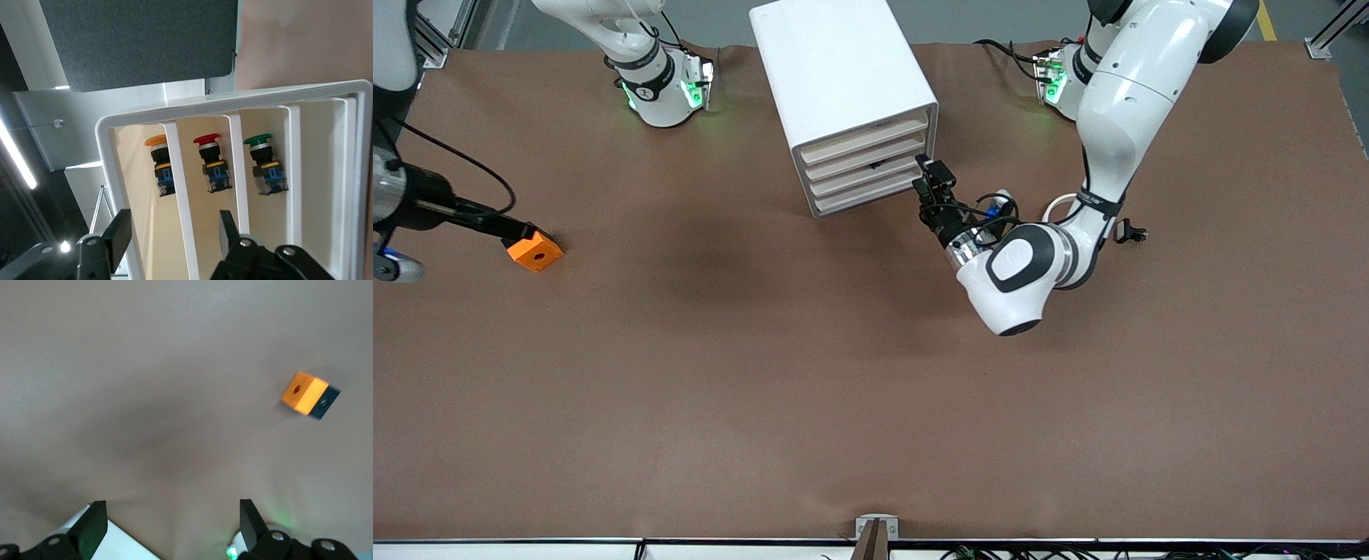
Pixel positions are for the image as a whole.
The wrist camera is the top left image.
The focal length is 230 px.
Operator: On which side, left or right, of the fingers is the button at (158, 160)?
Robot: I'm going with left.
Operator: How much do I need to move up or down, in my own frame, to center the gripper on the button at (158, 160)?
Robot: You need 27 millimeters up.
